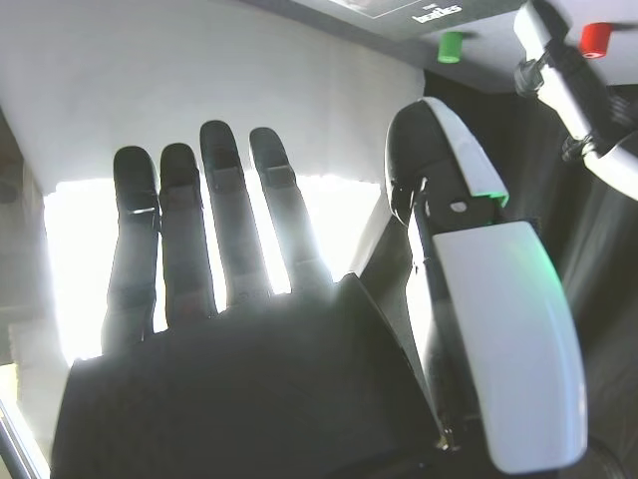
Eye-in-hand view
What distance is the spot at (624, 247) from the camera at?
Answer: 743 millimeters
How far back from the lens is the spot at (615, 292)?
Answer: 762 millimeters
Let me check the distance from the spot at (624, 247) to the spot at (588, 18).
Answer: 563 millimeters
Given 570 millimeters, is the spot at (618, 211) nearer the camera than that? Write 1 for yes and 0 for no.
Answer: 0
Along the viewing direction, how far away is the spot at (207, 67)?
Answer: 514 millimeters
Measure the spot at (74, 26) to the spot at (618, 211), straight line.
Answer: 1127 millimeters
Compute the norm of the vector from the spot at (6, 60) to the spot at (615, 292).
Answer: 1251 millimeters
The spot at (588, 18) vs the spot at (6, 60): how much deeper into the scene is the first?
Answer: 84 millimeters
